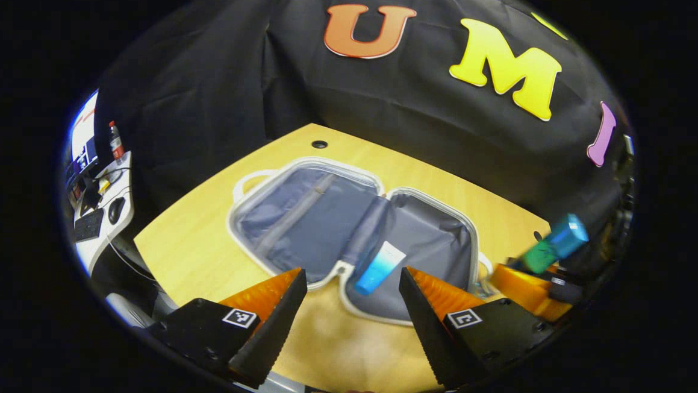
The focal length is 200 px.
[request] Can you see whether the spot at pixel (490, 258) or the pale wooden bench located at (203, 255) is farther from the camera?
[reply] The spot at pixel (490, 258).
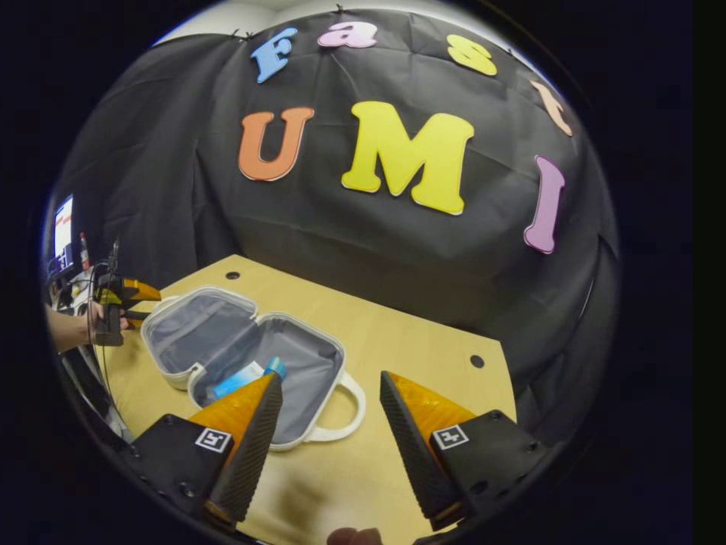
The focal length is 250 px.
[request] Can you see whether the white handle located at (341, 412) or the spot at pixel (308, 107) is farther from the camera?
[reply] The spot at pixel (308, 107).
